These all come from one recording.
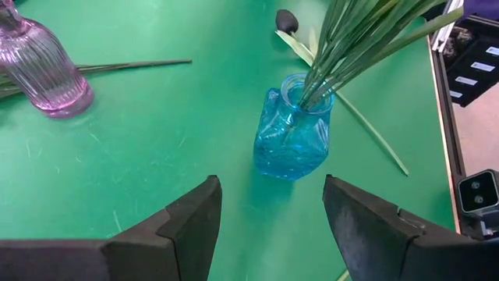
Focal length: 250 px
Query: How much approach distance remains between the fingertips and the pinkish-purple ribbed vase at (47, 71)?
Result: about 18 centimeters
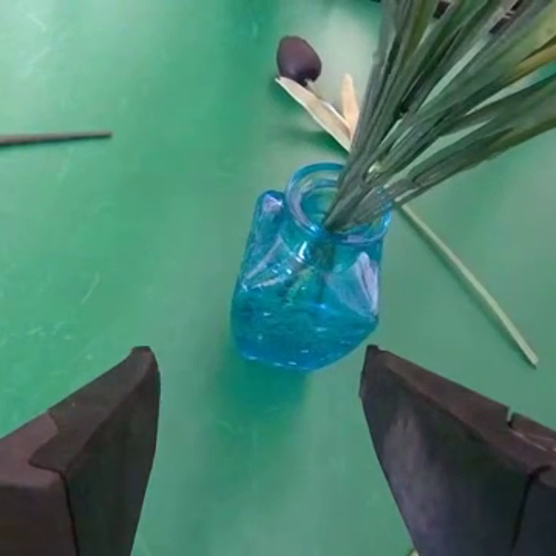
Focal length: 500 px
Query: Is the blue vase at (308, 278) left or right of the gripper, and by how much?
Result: 3 centimeters to the right
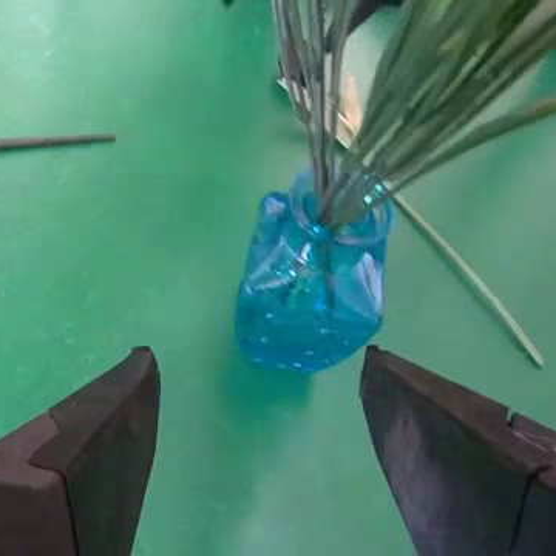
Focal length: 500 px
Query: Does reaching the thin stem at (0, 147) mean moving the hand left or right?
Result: left
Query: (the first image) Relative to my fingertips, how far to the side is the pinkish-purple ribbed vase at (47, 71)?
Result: 23 centimeters to the left
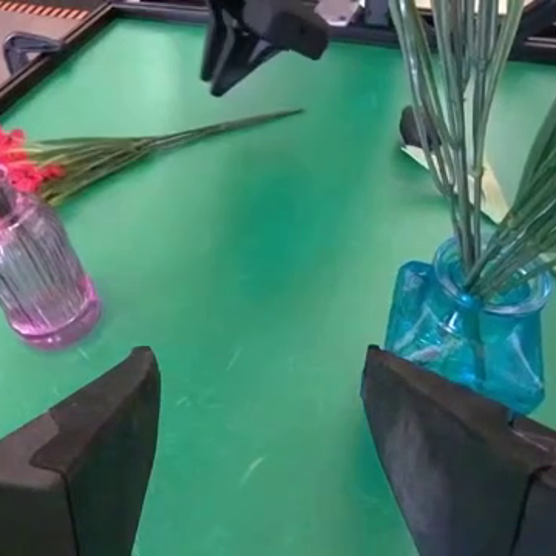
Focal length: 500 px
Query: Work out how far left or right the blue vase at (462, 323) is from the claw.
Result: 9 centimeters to the right
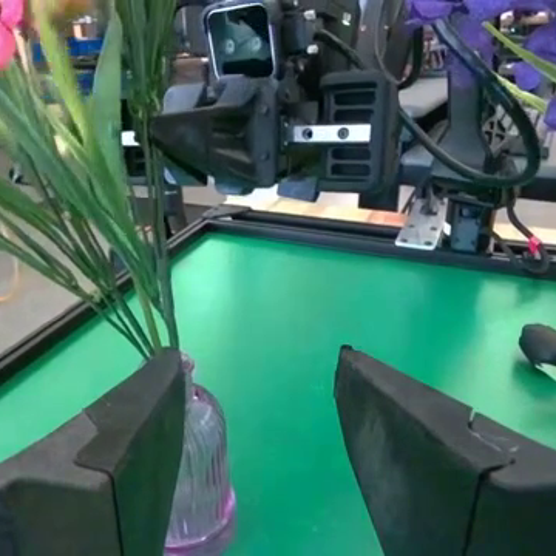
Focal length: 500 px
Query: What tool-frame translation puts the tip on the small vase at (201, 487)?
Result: 2 centimeters to the left / 15 centimeters down / 13 centimeters forward
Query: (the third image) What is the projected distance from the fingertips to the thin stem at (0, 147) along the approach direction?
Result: about 30 centimeters
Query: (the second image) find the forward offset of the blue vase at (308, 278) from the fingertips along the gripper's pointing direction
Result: about 11 centimeters
